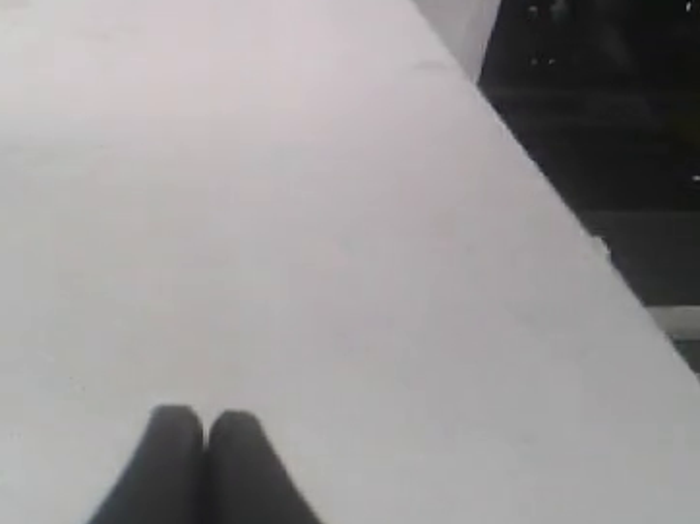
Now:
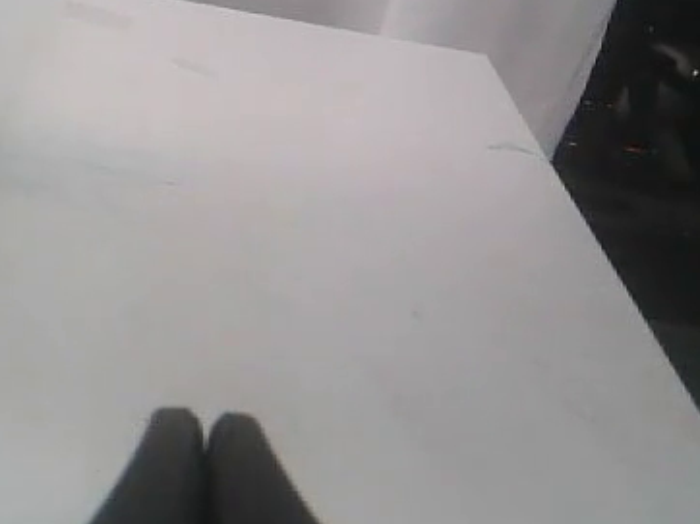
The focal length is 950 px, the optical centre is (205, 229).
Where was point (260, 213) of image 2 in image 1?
[182, 173]
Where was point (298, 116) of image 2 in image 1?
[212, 70]
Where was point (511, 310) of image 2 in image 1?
[439, 228]
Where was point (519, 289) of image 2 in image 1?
[445, 206]
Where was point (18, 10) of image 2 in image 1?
out of view
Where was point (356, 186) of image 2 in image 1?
[276, 130]
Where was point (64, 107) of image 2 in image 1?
out of view
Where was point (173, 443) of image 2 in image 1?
on the gripper
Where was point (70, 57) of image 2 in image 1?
out of view
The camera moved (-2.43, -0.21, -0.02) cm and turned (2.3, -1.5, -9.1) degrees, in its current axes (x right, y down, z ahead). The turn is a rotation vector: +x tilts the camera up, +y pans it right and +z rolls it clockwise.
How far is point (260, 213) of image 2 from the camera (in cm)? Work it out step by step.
Same point in image 1: (182, 173)
Lens distortion: small
With the camera's turn undone = (182, 173) rotated by (-2.3, 1.5, 9.1) degrees = (213, 210)
Parallax in x = 213 - 260 = -47 px
Pixels from centre = 213 - 205 = 8 px
Depth = (focal length * move right - pixels from centre * move ahead) / parallax = (950 * (-2.43) - 8 * (-0.02)) / (-47) = (-2308.5 - (-0.16)) / (-47) = -2308.34 / (-47) = 49.1 cm
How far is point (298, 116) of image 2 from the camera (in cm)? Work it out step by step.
Same point in image 1: (212, 70)
Lens distortion: small
With the camera's turn undone = (212, 70) rotated by (-2.3, 1.5, 9.1) degrees = (259, 114)
Parallax in x = 259 - 298 = -39 px
Pixels from centre = 259 - 205 = 54 px
Depth = (focal length * move right - pixels from centre * move ahead) / parallax = (950 * (-2.43) - 54 * (-0.02)) / (-39) = (-2308.5 - (-1.08)) / (-39) = -2307.42 / (-39) = 59.2 cm
